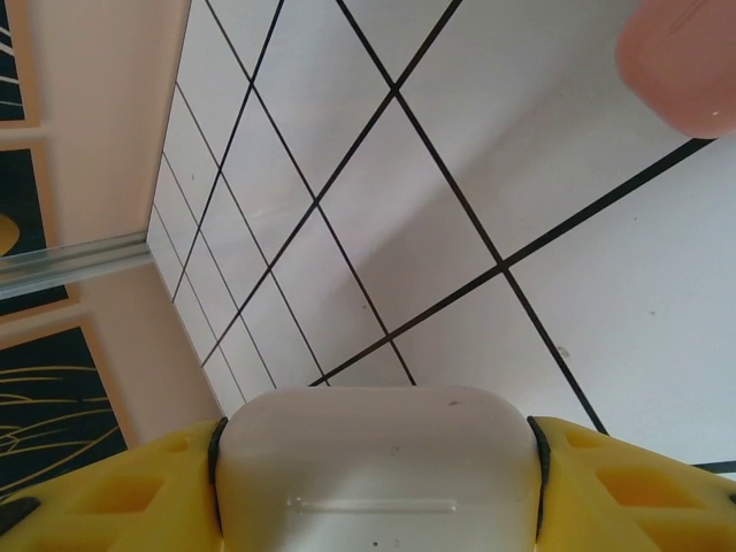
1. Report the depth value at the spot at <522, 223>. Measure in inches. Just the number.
7.4
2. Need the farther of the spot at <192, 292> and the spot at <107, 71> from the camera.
spot at <192, 292>
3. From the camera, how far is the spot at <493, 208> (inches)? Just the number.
7.8
